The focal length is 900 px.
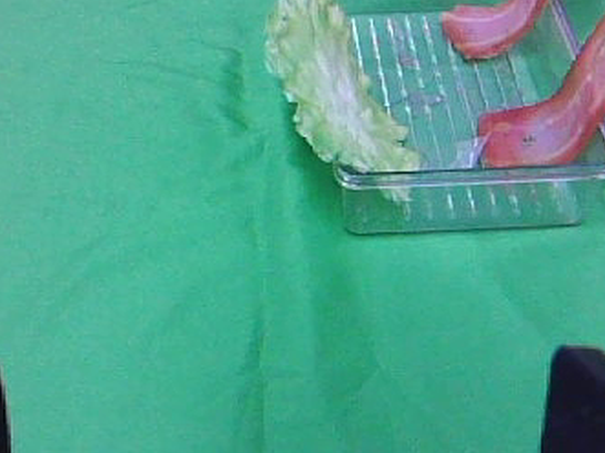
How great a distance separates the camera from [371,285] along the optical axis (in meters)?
0.433

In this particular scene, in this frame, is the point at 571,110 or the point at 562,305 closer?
the point at 562,305

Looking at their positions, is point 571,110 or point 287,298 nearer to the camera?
point 287,298

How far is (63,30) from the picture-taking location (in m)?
0.547

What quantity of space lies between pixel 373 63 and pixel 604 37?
0.141m

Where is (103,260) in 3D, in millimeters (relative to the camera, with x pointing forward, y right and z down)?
(439, -98, 17)

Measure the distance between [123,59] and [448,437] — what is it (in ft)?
0.954

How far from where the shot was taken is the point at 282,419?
39.0cm

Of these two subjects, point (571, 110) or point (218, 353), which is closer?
point (218, 353)

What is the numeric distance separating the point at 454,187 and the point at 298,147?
0.100m

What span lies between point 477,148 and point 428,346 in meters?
0.126

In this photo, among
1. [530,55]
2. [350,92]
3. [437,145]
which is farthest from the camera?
[530,55]

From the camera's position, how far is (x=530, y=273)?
439mm

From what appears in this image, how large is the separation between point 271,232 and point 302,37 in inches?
3.87

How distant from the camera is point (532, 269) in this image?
441 millimetres

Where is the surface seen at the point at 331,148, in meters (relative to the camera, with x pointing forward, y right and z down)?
(0.404, 0.013, -0.035)

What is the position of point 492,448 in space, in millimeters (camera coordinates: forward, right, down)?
(384, 78, 92)

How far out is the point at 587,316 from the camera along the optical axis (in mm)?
425

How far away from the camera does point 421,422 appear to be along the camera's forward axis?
39.0 cm

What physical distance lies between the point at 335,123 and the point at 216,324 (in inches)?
4.25

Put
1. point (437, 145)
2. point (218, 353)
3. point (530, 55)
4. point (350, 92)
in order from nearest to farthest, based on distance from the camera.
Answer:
point (218, 353) → point (350, 92) → point (437, 145) → point (530, 55)

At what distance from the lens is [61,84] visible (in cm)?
51.7

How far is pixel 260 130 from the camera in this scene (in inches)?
19.50
